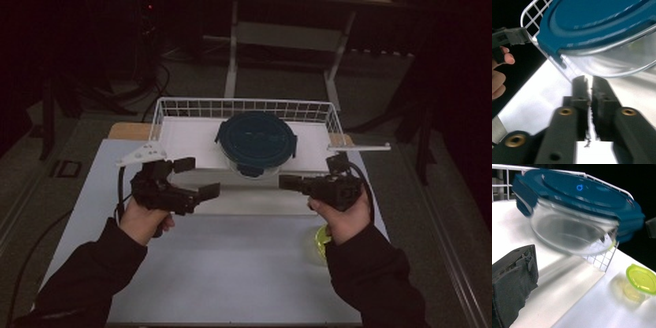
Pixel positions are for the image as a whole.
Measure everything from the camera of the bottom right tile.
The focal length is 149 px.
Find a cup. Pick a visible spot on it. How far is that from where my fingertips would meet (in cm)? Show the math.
Where the fingertips would meet: pixel (607, 255), depth ≈ 11.4 cm
Cup: pixel (642, 279), depth ≈ 40.9 cm
Forward = object depth - fingertip depth = 40.9 - 11.4 = 29.5 cm
Right of the fingertips ≈ 11.9 cm
Down from the fingertips ≈ 8.6 cm
Distance = √(forward² + right² + down²) = √(29.5² + 11.9² + 8.6²) = 33.0 cm
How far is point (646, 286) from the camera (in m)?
0.391
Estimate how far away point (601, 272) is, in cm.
45.1
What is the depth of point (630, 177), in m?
1.147
